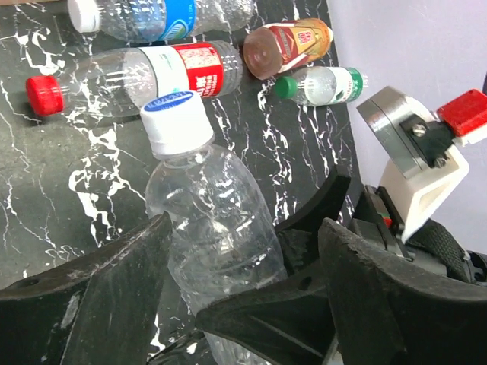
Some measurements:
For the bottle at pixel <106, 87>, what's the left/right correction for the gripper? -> Left: 136 mm
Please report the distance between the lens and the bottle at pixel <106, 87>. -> 318 mm
